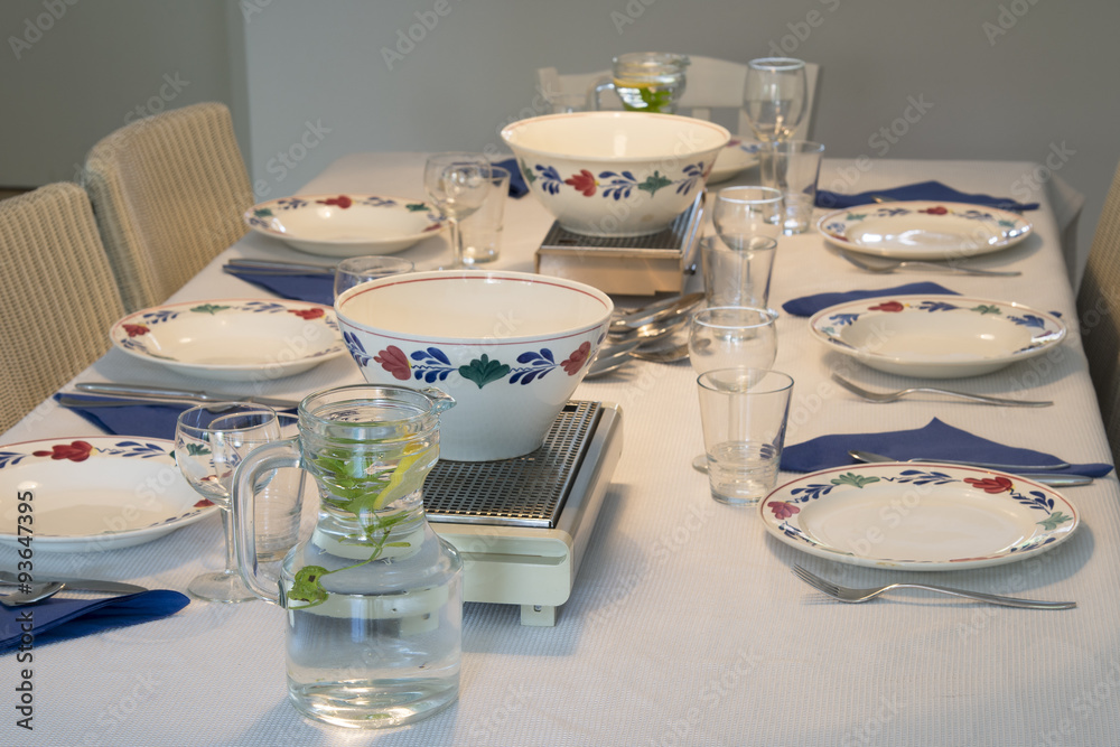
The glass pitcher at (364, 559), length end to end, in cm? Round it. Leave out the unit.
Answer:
22
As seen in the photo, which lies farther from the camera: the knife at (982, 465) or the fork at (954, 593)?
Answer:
knife
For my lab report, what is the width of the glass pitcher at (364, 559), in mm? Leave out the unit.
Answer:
140
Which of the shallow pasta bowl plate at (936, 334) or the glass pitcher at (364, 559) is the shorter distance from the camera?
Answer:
glass pitcher
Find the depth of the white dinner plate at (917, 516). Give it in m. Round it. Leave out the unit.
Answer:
1.40
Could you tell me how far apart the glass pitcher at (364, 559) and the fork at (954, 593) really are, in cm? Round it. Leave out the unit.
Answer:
45
